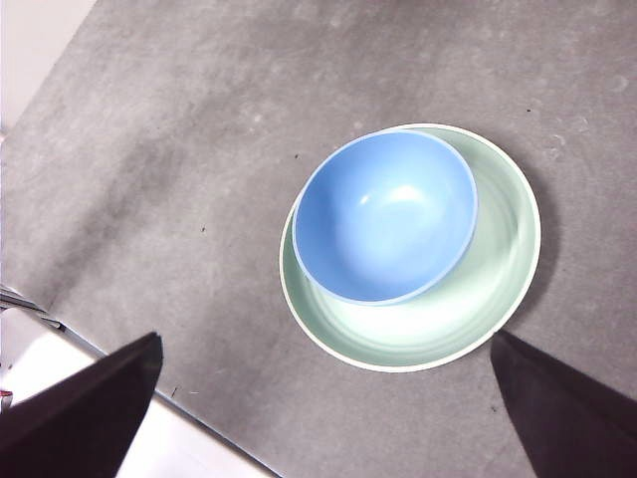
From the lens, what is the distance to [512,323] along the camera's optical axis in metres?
0.308

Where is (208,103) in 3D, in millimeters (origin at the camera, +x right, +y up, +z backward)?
(-140, 160, -535)

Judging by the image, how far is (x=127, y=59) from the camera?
25.60 inches

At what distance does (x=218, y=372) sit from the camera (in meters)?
0.387

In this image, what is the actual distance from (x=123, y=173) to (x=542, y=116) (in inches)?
18.14

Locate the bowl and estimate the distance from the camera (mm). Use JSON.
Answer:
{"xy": [383, 217], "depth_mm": 376}

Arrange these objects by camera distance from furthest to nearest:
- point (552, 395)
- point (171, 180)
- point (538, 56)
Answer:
point (171, 180), point (538, 56), point (552, 395)

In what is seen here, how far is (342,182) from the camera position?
0.372 m

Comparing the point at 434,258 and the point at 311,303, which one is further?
the point at 311,303

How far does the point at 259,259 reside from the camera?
1.369 ft

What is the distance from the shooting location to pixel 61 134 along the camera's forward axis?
64.7 cm

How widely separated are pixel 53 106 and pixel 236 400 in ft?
1.894

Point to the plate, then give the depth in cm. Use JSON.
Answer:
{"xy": [498, 269], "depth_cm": 32.1}

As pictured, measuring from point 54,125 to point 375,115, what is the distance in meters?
0.509

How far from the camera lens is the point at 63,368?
46.6 cm

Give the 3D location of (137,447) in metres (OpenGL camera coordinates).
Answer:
(-0.164, -0.183, -0.393)

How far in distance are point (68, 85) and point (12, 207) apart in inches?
8.21

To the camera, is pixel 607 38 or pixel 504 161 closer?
pixel 504 161

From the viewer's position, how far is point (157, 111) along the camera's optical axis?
1.873 ft
